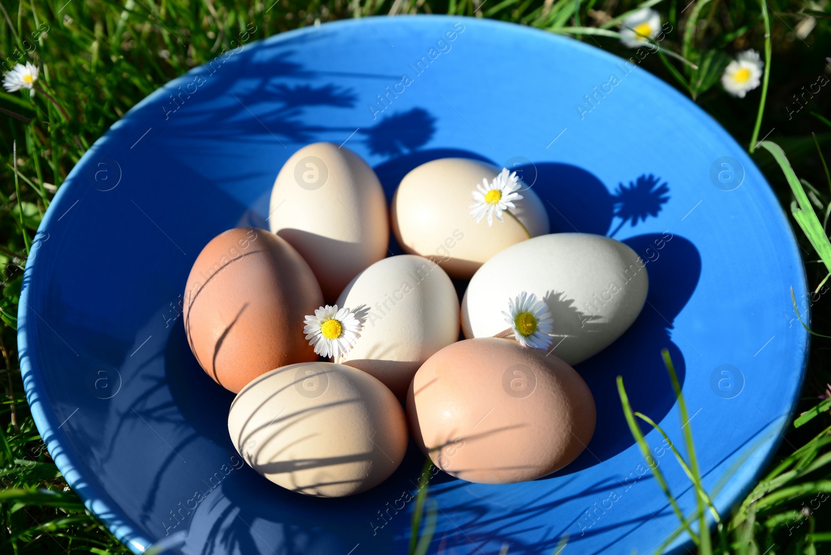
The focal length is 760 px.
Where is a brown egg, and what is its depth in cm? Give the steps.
Position in the image: (498, 410)
Opposite edges: (407, 400), (593, 422)
Span in pixels = √((593 − 407)² + (422 − 400)²) = 187 px
Actual span ≈ 5.6 cm
Depth = focal length × actual span / span in pixels = 760 × 5.6 / 187 = 22.8 cm
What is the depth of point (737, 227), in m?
0.257
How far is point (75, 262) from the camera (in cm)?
25.7
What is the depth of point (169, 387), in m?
0.256
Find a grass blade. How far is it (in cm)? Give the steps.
Position in the image: (649, 457)
Opposite edges: (617, 377), (696, 543)
Span in pixels = √((696 − 617)² + (543 − 377)²) = 184 px
Actual span ≈ 4.5 cm
Depth = focal length × actual span / span in pixels = 760 × 4.5 / 184 = 18.6 cm
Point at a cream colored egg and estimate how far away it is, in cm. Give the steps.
Position in the image: (566, 287)
Opposite edges: (465, 293), (647, 287)
Span in pixels = √((647 − 465)² + (293 − 287)²) = 182 px
Actual span ≈ 6.0 cm
Depth = focal length × actual span / span in pixels = 760 × 6.0 / 182 = 25.1 cm
